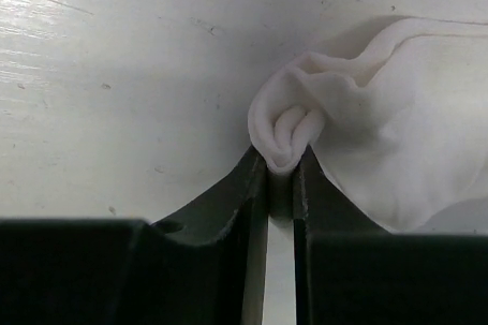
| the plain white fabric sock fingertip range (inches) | 2.8 |
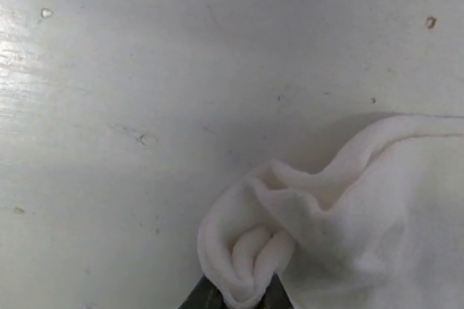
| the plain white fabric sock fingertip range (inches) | 2.6 |
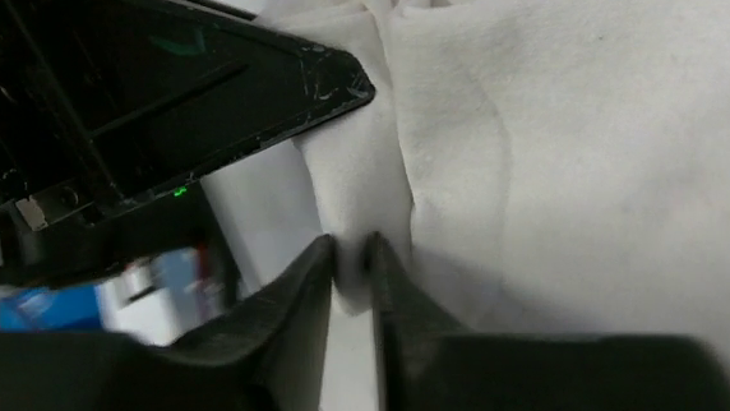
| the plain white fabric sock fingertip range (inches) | 2.7 |
